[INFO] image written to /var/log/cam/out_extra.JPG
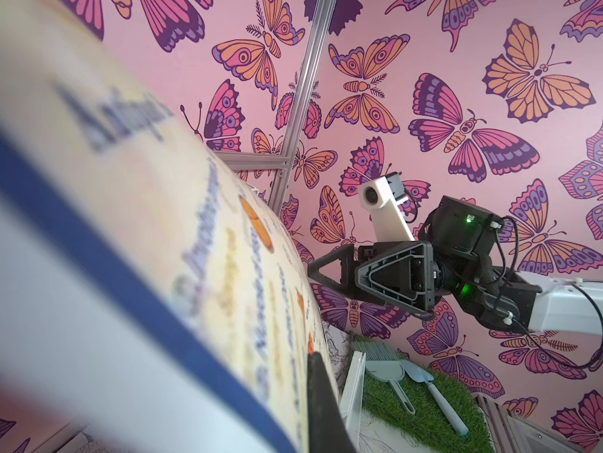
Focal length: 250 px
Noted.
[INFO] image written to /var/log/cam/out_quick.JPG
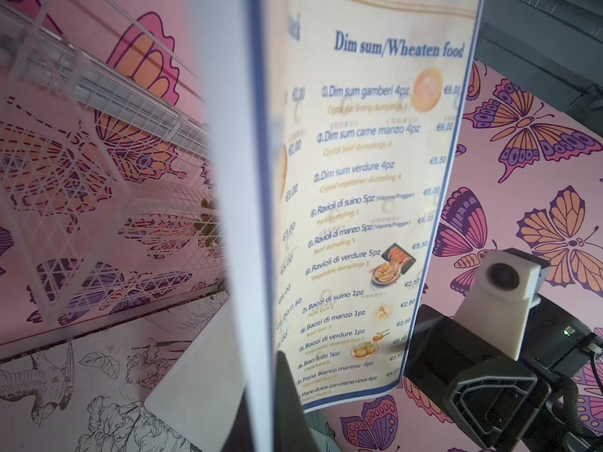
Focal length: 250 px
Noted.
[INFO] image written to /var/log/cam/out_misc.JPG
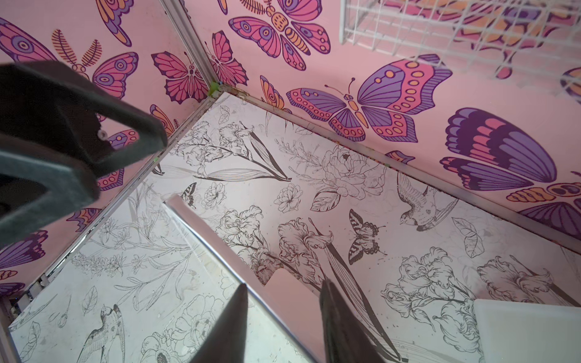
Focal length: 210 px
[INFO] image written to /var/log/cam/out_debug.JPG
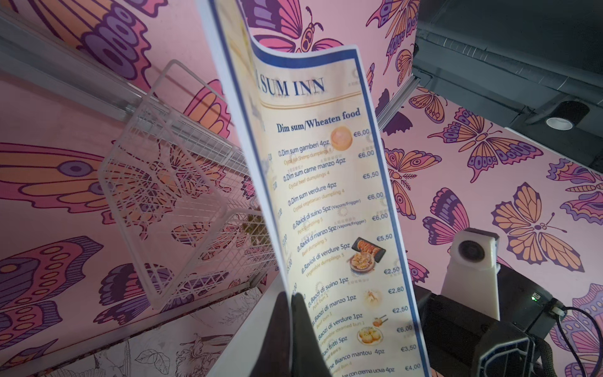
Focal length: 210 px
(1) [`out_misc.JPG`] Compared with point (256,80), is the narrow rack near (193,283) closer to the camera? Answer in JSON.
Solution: {"value": true}
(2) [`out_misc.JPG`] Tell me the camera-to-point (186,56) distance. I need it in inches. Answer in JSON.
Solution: {"value_in": 23.0}
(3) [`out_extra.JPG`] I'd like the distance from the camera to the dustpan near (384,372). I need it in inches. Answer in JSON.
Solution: {"value_in": 24.7}
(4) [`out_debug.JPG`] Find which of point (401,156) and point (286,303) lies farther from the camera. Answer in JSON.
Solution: {"value": "point (401,156)"}
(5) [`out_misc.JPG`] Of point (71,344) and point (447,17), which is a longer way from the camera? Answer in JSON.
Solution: {"value": "point (71,344)"}
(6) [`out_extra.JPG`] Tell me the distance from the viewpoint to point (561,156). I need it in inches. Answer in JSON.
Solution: {"value_in": 21.0}
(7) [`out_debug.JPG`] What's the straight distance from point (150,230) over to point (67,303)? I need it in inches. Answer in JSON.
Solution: {"value_in": 5.6}
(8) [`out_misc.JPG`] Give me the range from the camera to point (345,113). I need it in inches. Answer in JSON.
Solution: {"value_in": 18.1}
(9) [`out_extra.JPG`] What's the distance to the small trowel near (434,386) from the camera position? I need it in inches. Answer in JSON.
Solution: {"value_in": 24.3}
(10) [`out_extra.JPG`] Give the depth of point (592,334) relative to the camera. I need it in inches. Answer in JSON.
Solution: {"value_in": 11.9}
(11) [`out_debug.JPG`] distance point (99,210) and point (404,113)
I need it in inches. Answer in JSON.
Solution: {"value_in": 34.4}
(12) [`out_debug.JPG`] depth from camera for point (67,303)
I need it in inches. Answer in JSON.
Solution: {"value_in": 12.2}
